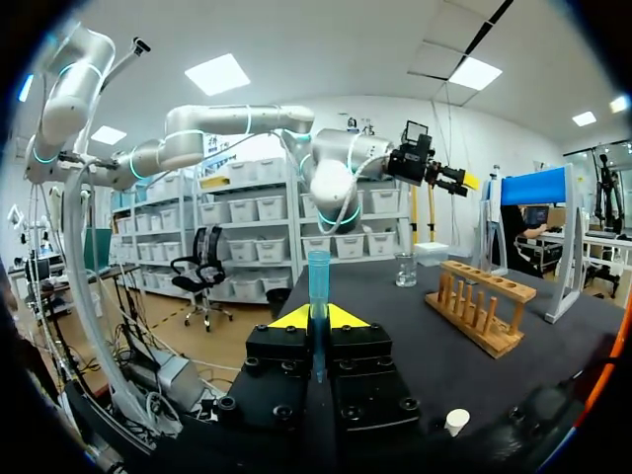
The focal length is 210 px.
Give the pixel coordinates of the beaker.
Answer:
(405, 270)

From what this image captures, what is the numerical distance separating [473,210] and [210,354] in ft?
11.237

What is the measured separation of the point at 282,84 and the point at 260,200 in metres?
1.510

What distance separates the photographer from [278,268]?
2.391 metres

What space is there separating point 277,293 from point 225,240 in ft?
2.689

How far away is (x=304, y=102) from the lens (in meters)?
2.454

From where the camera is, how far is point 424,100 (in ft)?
7.670

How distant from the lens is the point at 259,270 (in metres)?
2.381

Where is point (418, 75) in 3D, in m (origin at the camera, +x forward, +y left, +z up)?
(1.803, -1.196, 1.892)

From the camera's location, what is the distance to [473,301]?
0.335 m

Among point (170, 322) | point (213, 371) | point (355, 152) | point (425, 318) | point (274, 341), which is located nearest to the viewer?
point (274, 341)

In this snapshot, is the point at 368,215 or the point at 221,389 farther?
the point at 368,215

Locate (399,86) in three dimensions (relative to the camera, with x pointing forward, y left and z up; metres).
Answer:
(2.101, -1.037, 1.887)

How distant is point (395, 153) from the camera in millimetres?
392

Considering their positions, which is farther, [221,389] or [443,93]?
[443,93]

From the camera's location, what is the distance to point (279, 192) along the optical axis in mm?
2364

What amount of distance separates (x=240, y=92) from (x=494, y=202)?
282.7 centimetres

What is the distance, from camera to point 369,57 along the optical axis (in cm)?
161.1
